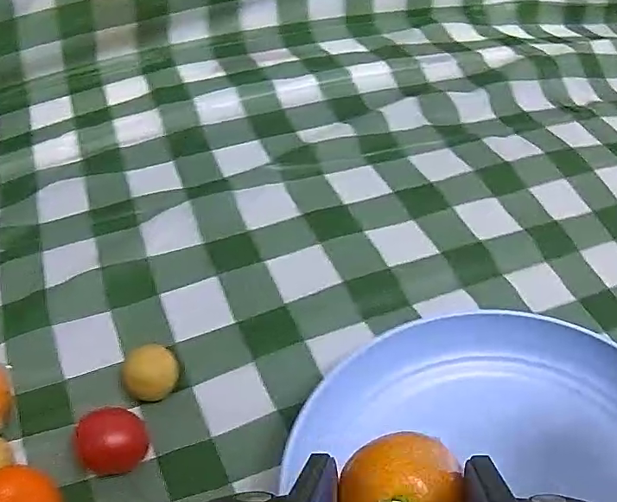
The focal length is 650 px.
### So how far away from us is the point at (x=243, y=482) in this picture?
268 mm

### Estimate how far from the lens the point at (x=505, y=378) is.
298 mm

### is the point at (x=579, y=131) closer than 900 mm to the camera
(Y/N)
Y

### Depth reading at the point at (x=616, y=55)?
557 mm

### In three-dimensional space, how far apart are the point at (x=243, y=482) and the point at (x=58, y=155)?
274 mm

